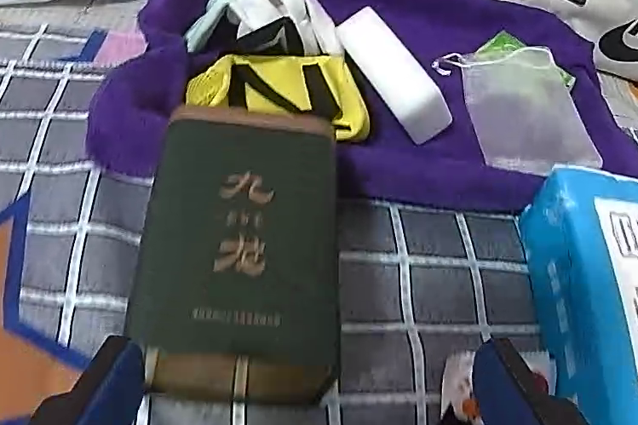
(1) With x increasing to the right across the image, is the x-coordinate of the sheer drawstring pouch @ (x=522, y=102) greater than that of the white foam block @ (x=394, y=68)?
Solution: yes
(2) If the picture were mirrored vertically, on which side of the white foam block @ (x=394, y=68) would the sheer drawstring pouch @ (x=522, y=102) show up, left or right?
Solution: right
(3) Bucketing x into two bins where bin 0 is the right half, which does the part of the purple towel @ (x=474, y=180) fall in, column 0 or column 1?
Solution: column 0
